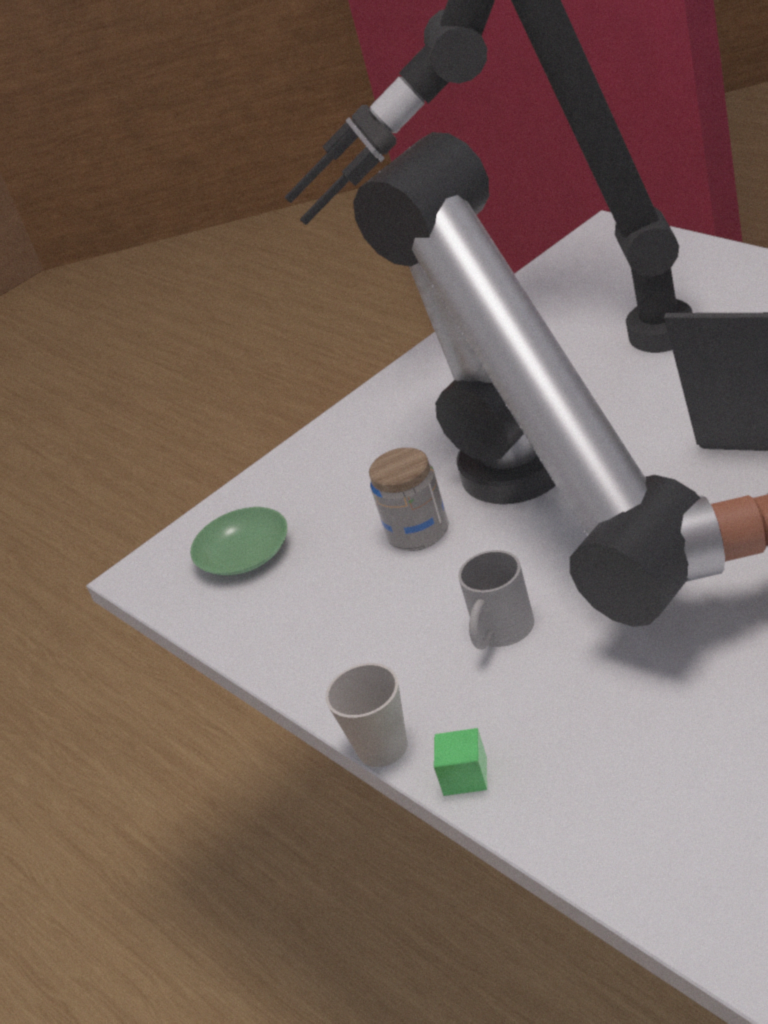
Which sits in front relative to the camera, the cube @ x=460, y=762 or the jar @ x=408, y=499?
the cube
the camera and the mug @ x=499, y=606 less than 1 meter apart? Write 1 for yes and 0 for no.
0
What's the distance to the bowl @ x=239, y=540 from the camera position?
1.88 meters
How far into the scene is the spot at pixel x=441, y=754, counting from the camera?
1.45 meters
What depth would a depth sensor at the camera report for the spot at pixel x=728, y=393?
1.70 meters
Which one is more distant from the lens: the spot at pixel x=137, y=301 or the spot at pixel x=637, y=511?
the spot at pixel x=137, y=301
